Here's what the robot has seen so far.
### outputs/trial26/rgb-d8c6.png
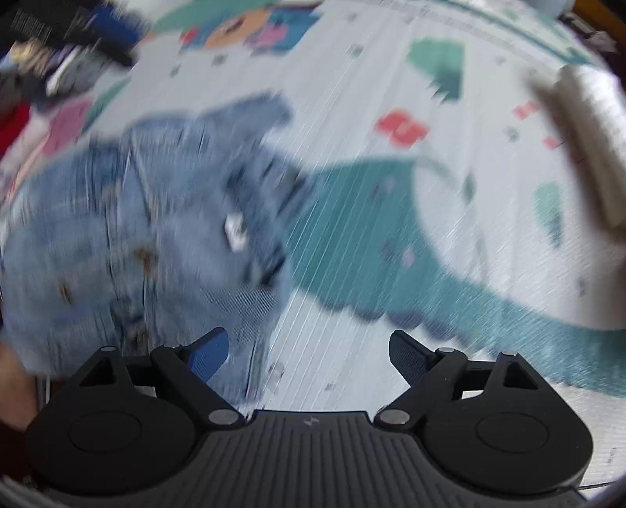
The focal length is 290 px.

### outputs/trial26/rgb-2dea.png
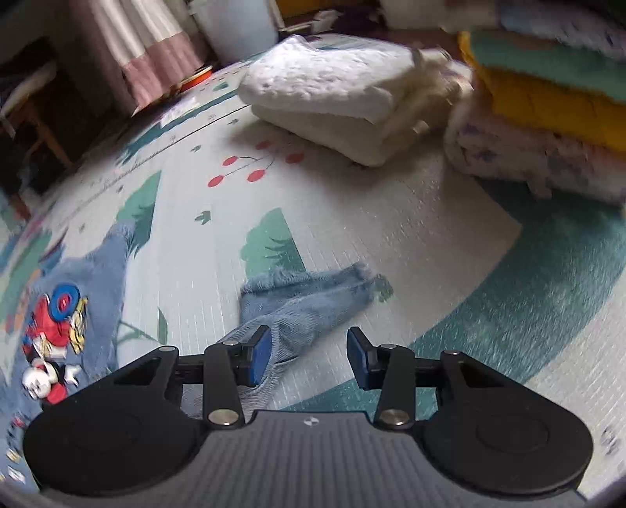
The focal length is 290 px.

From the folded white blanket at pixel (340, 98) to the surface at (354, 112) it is 2 centimetres.
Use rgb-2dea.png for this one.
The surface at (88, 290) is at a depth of 29 centimetres.
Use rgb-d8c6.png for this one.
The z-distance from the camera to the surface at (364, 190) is 27 centimetres.
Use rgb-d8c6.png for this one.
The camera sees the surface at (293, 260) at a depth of 25 centimetres.
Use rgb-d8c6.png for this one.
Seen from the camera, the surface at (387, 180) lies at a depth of 27 centimetres.
